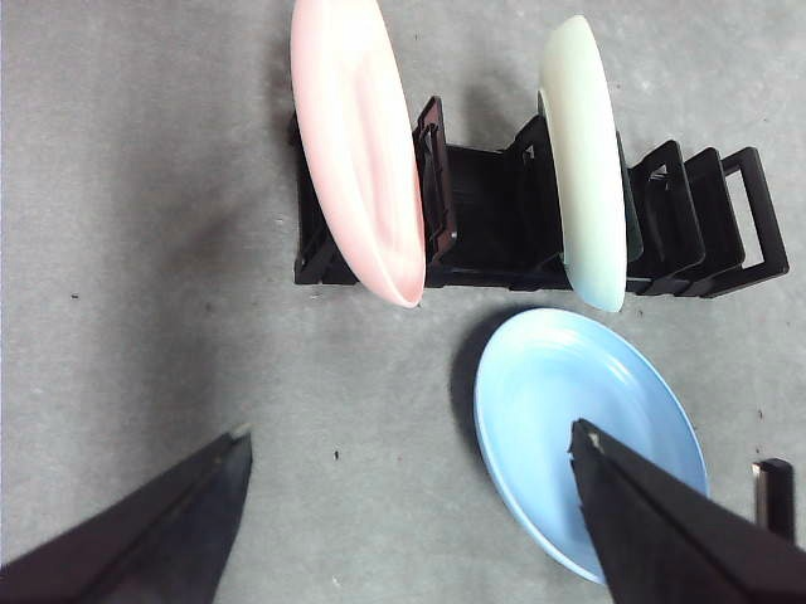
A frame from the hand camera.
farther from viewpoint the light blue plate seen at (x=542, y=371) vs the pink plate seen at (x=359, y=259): The light blue plate.
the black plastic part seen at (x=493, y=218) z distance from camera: 0.460m.
